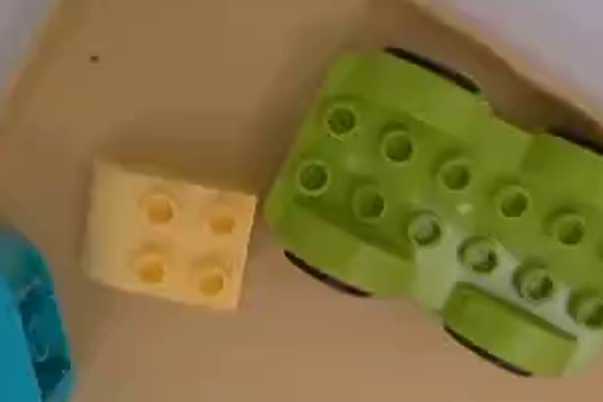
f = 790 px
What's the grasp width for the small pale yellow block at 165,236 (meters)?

around 0.032 m

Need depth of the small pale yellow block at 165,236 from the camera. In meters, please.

around 0.219 m

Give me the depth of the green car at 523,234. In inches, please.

around 8.1 in

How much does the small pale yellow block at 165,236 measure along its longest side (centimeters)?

around 4.7 cm

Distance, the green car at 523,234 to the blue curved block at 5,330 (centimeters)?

around 14.1 cm

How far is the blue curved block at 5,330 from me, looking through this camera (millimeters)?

around 215 mm

